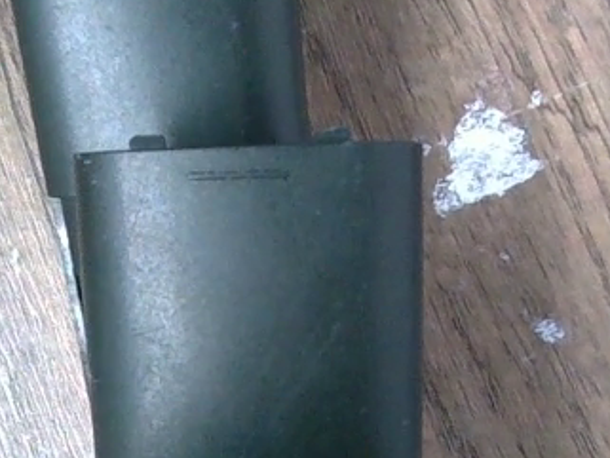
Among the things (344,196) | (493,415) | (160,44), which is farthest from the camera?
(493,415)

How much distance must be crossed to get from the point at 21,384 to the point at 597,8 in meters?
0.125

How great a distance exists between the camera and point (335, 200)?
80 millimetres

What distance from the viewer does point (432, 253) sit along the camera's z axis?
133 mm

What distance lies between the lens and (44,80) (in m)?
0.105

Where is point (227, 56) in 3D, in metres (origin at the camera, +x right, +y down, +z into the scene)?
(-0.010, -0.023, 0.102)

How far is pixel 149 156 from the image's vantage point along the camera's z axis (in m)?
0.080

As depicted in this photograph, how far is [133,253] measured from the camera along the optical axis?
0.081 m

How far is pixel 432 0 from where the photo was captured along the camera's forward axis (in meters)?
0.139

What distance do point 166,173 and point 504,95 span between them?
3.04 inches

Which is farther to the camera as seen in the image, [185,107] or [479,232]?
[479,232]

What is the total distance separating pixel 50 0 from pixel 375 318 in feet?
0.201

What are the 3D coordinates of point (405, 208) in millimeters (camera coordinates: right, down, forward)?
(11, -2, 82)

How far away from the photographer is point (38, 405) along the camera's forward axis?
0.134 metres

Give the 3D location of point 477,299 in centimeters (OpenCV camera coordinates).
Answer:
(3.0, 1.3, 13.1)

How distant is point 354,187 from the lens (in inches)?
3.14

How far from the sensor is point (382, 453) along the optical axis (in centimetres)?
8.1

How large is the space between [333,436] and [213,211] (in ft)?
0.091

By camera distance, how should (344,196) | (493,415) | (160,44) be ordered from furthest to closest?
(493,415)
(160,44)
(344,196)

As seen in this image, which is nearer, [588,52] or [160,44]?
[160,44]

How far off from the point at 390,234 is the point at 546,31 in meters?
0.074

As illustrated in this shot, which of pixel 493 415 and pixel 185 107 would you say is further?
pixel 493 415

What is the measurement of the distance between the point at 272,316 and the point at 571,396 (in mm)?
71
